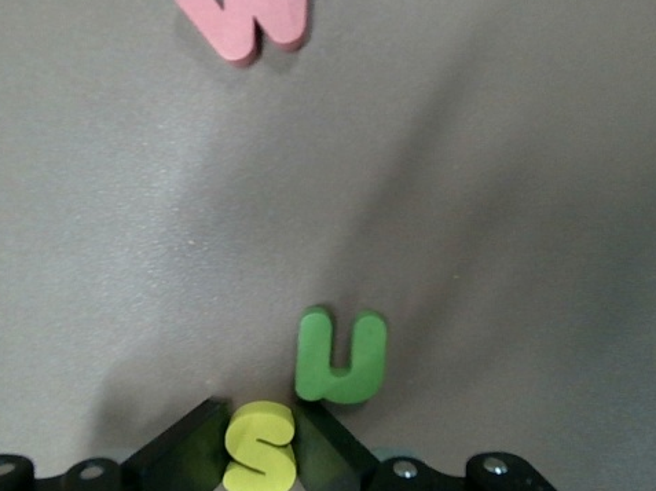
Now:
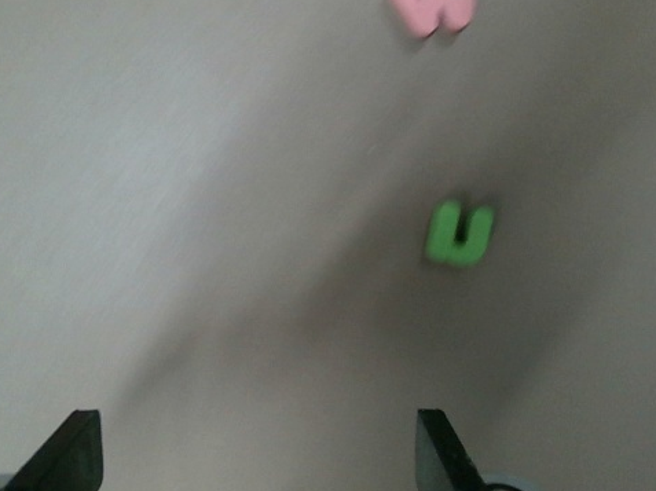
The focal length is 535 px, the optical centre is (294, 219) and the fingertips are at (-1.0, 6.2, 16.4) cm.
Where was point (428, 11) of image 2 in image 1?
[239, 27]
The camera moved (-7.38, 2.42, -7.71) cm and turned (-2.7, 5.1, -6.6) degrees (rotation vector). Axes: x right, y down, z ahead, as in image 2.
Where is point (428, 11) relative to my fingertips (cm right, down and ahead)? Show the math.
Match in image 1: (239, 27)
Lens distortion: small
Corrected for the turn = (239, 27) rotated by (2.7, -5.1, 6.6) degrees = (214, -12)
Shift in x = 214 − 428 = -214 px
Pixels from centre = 214 − 294 = -80 px
Depth = (focal length × move right − pixels from centre × move ahead) / shift = (535 × (-7.38) − (-80) × (-7.71)) / (-214) = (-3948.3 − 616.8) / (-214) = -4565.1 / (-214) = 21.3 cm
Right of the camera = (x − centre x) × depth / focal length = (428 − 294) × 21.3 / 535 = 5.3 cm
Down from the camera = (y − centre y) × depth / focal length = (11 − 219) × 21.3 / 535 = -8.3 cm
Offset = (right, down, depth) − fingertips = (5.3, -8.3, 21.3) − (-1.0, 6.2, 16.4) = (6.3, -14.5, 4.9) cm
Between the fingers? no
